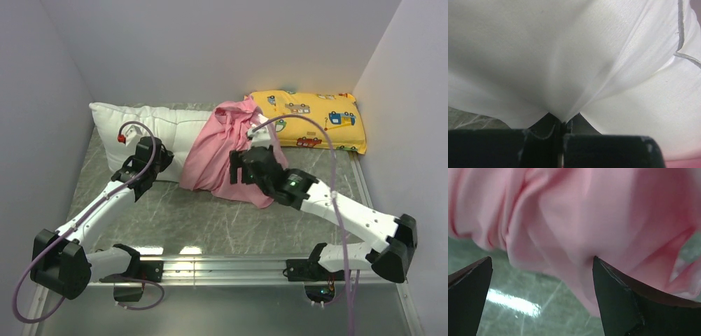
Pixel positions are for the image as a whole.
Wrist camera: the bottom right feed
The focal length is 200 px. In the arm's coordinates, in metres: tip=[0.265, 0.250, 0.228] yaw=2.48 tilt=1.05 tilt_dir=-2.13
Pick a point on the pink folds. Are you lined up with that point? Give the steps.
Pink folds: pixel (574, 195)
Spot straight below the gripper: (567, 267)
Gap right in the image ≈ 0.026 m
Gap up in the image ≈ 0.049 m
Image right, in the arm's axes = (cos(yaw), sin(yaw)) = (cos(2.48), sin(2.48)) = (-0.789, 0.614)
Image up, in the arm's axes = (-sin(yaw), cos(yaw)) = (-0.614, -0.789)
Move = gap right × image right + gap up × image up = 0.026 × (-0.789, 0.614) + 0.049 × (-0.614, -0.789) = (-0.051, -0.023) m
Target = tip + move = (0.265, 0.250) + (-0.051, -0.023) = (0.214, 0.227) m
Length of the move = √((-0.051)² + (-0.023)²) = 0.056 m
Lined up (within 0.02 m)? 0.056 ≥ 0.02, so no
